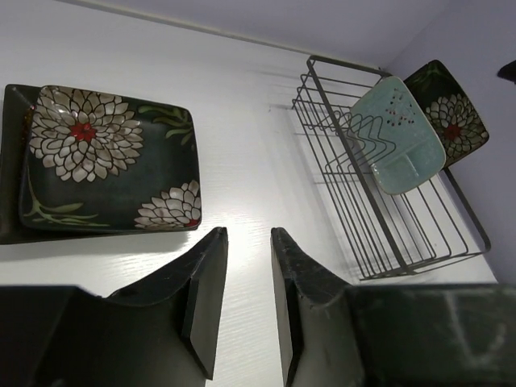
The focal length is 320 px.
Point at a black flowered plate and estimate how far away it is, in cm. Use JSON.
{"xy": [111, 164], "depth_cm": 38.2}
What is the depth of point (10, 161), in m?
0.333
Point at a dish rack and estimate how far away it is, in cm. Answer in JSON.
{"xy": [425, 229], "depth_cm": 66.5}
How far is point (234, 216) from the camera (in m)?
0.457
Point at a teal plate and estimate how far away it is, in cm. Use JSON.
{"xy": [401, 147], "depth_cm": 58.2}
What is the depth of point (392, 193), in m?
0.598
